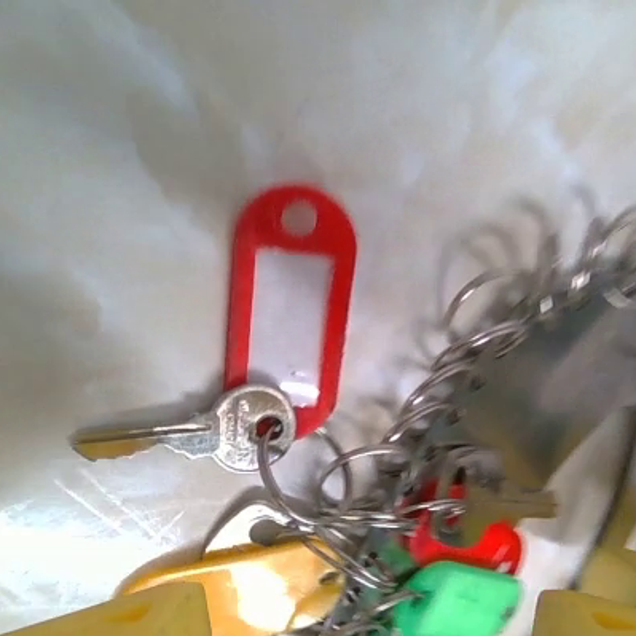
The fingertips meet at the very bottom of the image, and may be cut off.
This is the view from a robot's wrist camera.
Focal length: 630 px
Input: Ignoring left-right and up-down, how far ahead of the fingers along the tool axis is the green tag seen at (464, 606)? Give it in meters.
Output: 0.051 m.
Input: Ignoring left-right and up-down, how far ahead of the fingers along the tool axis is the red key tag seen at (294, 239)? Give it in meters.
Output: 0.046 m.
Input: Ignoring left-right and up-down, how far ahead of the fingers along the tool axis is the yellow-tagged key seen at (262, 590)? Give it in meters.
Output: 0.033 m.
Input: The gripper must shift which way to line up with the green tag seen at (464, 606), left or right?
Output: Right.
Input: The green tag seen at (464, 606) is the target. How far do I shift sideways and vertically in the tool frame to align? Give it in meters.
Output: Right 0.024 m, then down 0.049 m.
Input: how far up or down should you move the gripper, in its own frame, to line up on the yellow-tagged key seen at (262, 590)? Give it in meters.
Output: Down 0.027 m.
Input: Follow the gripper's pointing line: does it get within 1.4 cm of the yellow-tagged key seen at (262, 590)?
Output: Nope.
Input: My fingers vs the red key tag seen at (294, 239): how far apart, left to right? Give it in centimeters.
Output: Left 1.5 cm.
